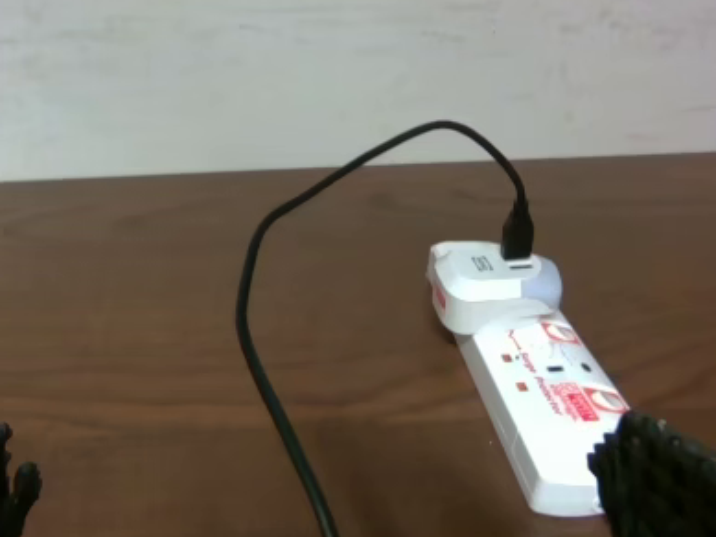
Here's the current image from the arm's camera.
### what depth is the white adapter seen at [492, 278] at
Approximately 14.5 inches.

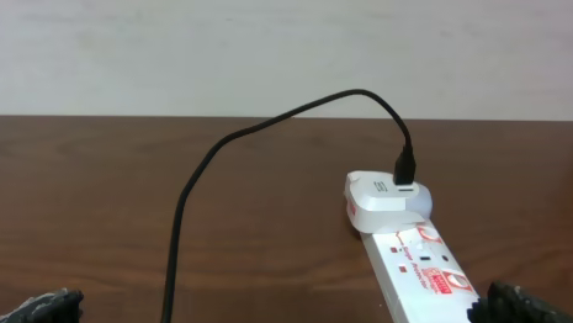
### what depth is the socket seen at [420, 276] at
Approximately 12.0 inches.

